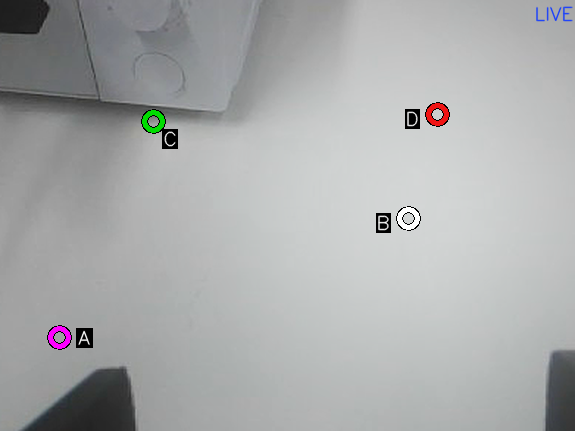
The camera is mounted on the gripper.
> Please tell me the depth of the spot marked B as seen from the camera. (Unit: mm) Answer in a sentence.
The spot marked B appears at a camera distance of 488 mm.
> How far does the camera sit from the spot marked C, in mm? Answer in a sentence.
The camera depth at the spot marked C is 556 mm.
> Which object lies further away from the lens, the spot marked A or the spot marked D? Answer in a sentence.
In terms of distance to the camera, between the spot marked A and the spot marked D the larger belongs to the spot marked D.
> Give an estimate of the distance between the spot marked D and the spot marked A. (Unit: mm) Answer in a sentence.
The vector from the spot marked D to the spot marked A has a length of 318 mm.
